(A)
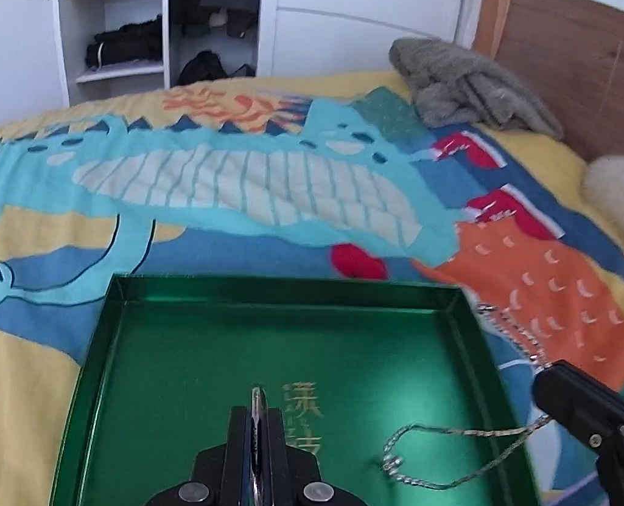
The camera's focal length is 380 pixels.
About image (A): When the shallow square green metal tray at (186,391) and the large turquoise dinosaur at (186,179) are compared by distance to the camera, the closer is the shallow square green metal tray.
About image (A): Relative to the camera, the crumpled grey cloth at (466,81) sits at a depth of 596 mm.
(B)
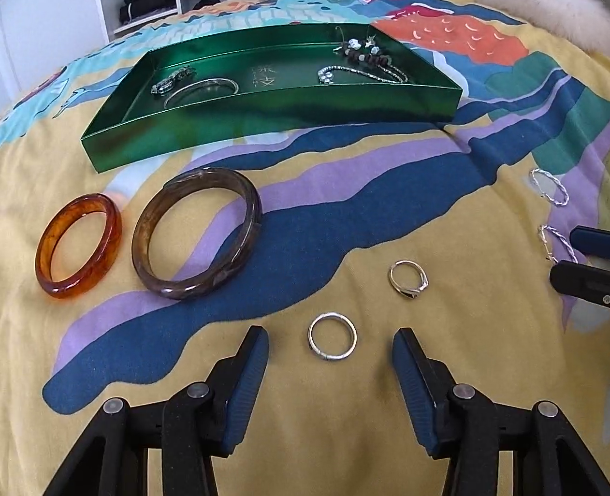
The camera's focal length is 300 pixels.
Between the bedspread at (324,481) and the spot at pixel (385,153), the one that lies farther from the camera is the spot at pixel (385,153).
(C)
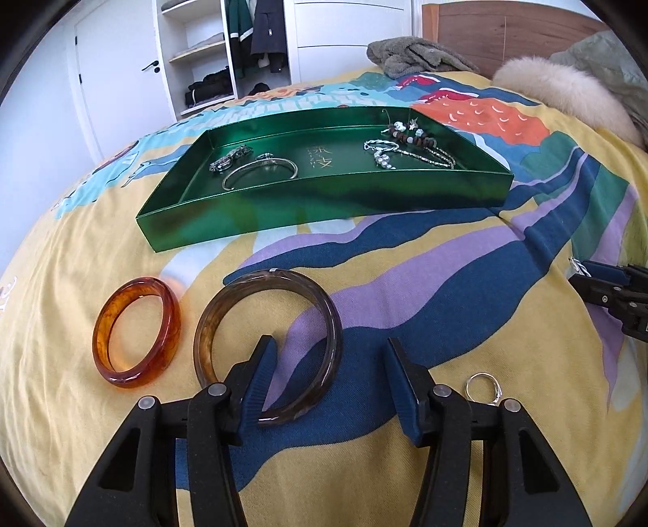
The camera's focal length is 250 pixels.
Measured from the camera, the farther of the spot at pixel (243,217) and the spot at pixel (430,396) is the spot at pixel (243,217).
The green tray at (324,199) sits 155 mm from the camera.
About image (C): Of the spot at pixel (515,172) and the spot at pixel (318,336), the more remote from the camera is the spot at pixel (515,172).
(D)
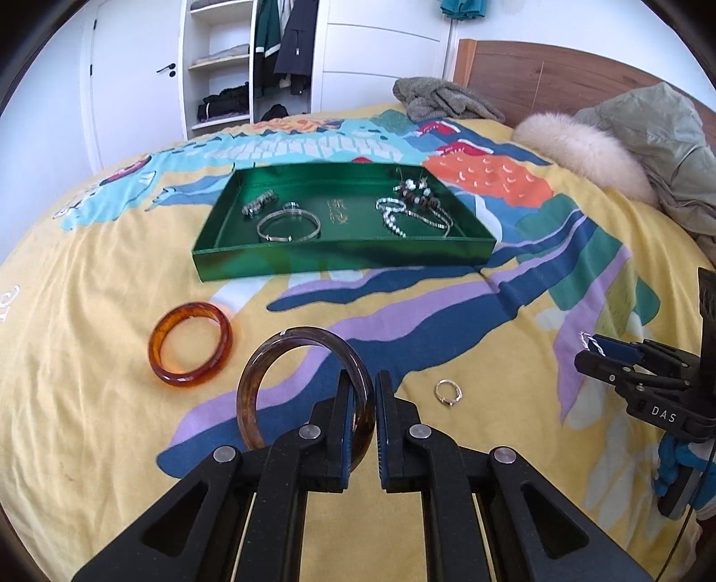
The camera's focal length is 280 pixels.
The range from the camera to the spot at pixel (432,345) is 204 mm.
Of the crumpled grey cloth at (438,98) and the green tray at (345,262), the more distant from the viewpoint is the crumpled grey cloth.
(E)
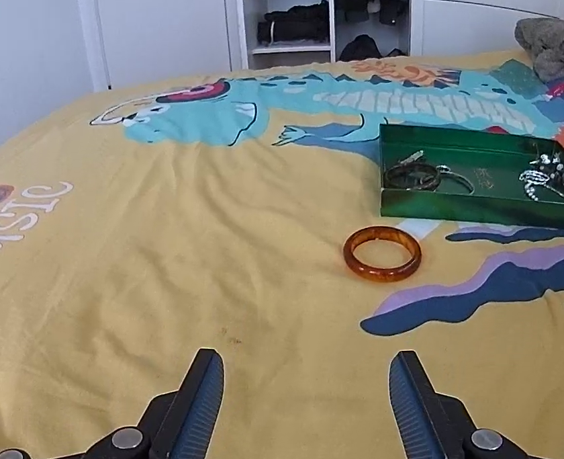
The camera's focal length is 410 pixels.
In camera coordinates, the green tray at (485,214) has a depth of 420 mm.
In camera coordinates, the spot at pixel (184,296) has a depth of 360 mm.
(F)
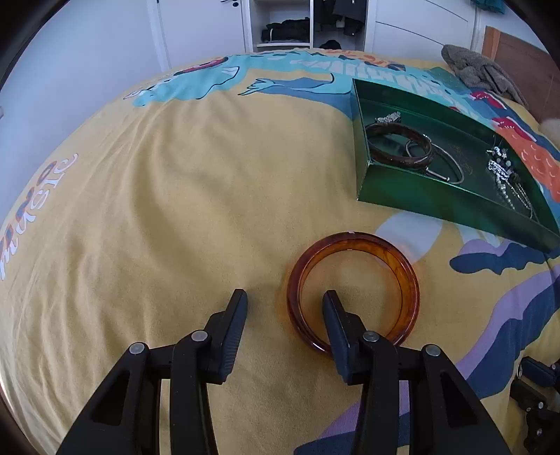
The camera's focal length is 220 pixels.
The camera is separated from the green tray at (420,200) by 128 mm.
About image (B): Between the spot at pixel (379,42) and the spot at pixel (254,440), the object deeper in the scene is the spot at pixel (379,42).
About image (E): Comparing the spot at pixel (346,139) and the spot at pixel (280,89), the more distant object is the spot at pixel (280,89).
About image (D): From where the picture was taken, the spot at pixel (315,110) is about 1164 mm away.
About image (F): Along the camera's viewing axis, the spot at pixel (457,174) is 162 mm out.
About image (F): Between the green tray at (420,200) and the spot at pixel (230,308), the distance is 138 mm.
